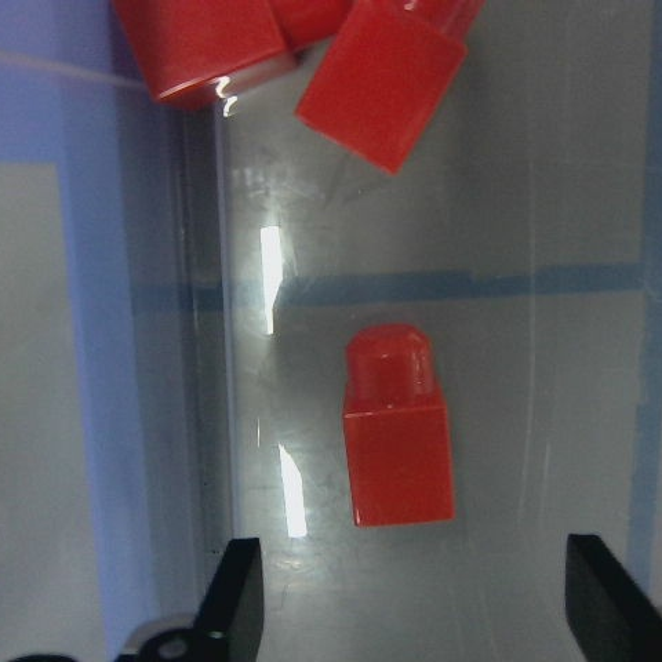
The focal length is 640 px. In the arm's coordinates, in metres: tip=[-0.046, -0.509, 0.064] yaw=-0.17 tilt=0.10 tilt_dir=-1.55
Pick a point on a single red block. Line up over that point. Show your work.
Single red block: pixel (399, 429)
Where the gripper would land: (401, 499)
Error right in the image ≈ 0.000 m
Error up in the image ≈ 0.022 m
Image right, in the arm's axes = (cos(yaw), sin(yaw)) = (cos(-0.17), sin(-0.17)) = (0.986, -0.169)
Image up, in the arm's axes = (-sin(yaw), cos(yaw)) = (0.169, 0.986)
Move = error right × image right + error up × image up = 0.000 × (0.986, -0.169) + 0.022 × (0.169, 0.986) = (0.004, 0.022) m
New position = tip + move = (-0.046, -0.509) + (0.004, 0.022) = (-0.042, -0.487) m
Length of the move = √(0.004² + 0.022²) = 0.022 m
Lined up already (within 0.02 m)? 0.022 ≥ 0.02, so no
